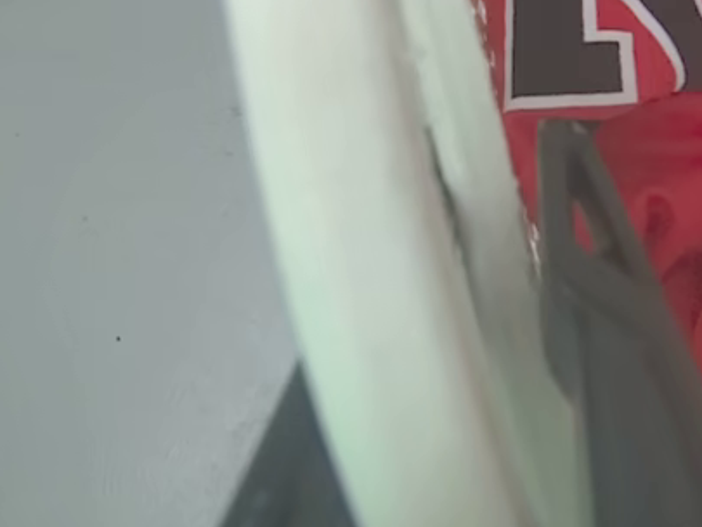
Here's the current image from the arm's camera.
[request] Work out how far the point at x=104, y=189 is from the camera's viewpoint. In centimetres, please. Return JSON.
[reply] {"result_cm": 43.0}
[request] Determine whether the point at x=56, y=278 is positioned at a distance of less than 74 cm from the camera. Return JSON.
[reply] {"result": true}
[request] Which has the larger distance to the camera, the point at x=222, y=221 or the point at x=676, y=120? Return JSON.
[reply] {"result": "point at x=222, y=221"}
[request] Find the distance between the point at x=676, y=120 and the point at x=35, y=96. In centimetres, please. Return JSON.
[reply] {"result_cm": 32.0}
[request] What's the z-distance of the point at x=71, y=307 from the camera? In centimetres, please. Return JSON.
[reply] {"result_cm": 44.2}
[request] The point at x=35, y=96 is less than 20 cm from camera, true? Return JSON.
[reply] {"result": false}
